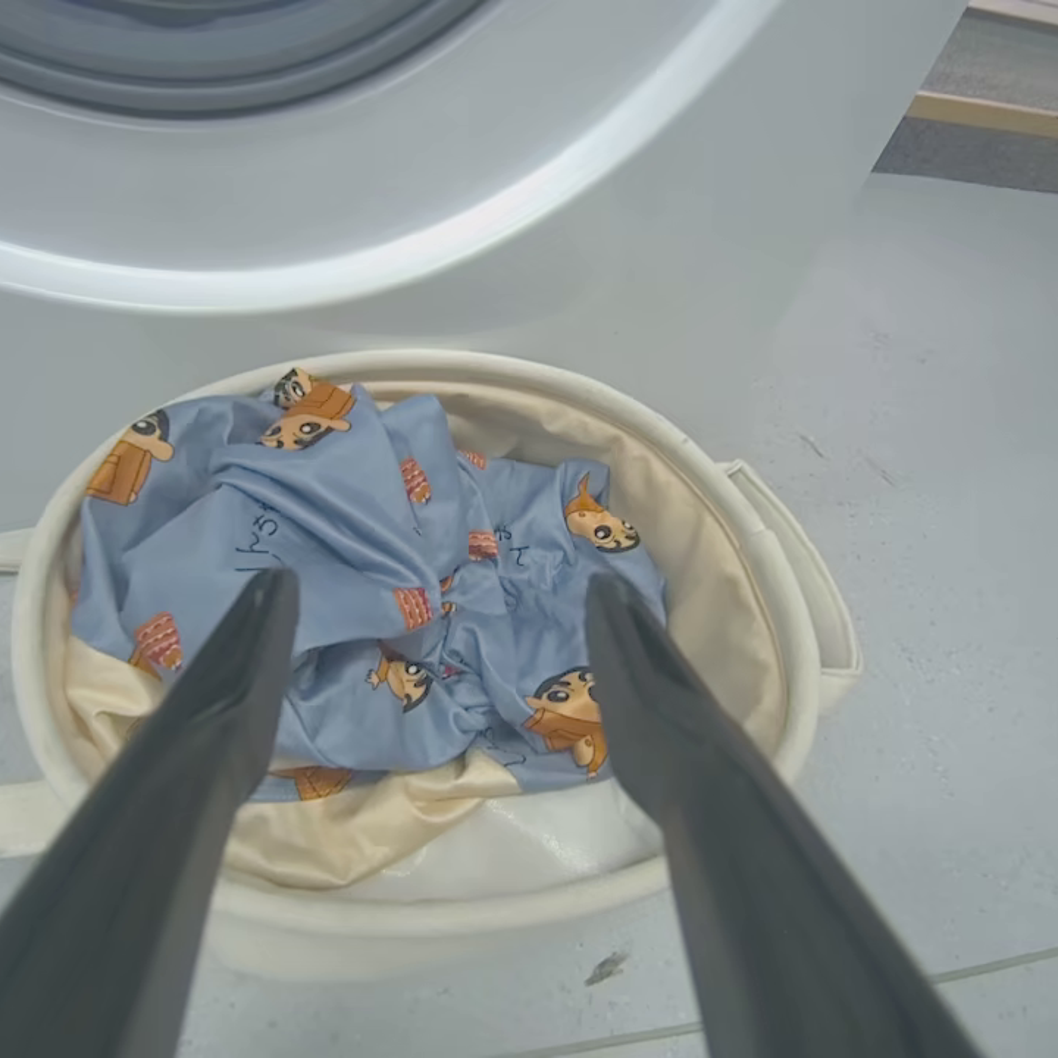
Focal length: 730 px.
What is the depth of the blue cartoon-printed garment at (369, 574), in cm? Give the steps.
Actual span ≈ 17.5 cm
Edges: (328, 793), (403, 401)
Apparent span = sqrt((403 - 328)^2 + (793 - 401)^2) = 399 px
Distance from the camera = focal length * actual span / apparent span = 730 * 17.5 / 399 = 32.0 cm
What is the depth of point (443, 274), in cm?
33.7
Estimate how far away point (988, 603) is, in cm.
62.1
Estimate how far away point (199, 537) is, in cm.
27.5
